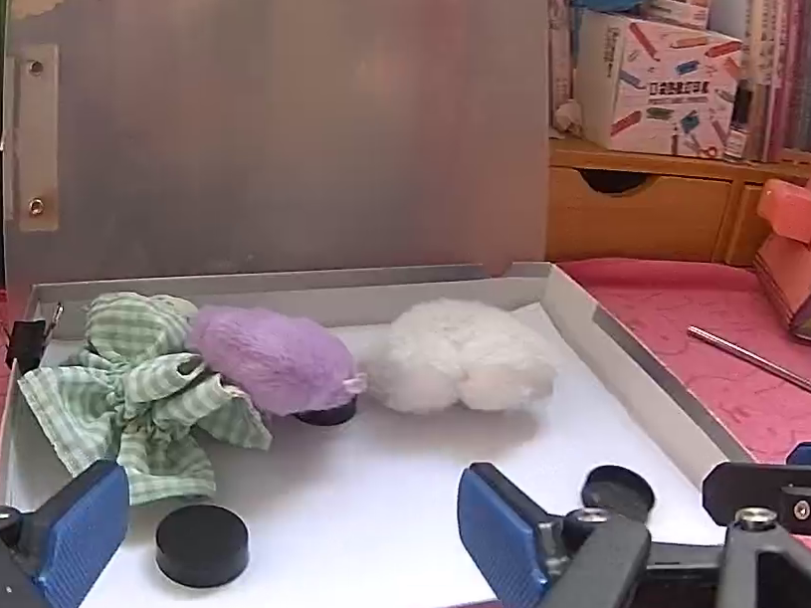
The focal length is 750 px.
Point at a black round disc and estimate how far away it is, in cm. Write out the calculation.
Pixel: (202, 546)
Edges: (156, 547), (249, 547)
Size in the image = 249 - 156 = 93 px
Actual size ≈ 3.3 cm
Distance = focal length × actual size / size in the image = 750 × 3.3 / 93 = 26.6 cm
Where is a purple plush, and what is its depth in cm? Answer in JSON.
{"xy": [272, 360], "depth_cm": 27.5}
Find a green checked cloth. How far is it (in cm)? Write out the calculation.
Pixel: (137, 405)
Edges: (59, 458), (206, 365)
Size in the image = √((206 - 59)² + (458 - 365)²) = 174 px
Actual size ≈ 6.7 cm
Distance = focal length × actual size / size in the image = 750 × 6.7 / 174 = 28.9 cm
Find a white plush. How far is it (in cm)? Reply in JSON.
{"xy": [461, 355], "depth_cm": 32.8}
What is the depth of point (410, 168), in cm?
42.2
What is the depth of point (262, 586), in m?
0.249
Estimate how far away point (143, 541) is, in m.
0.260
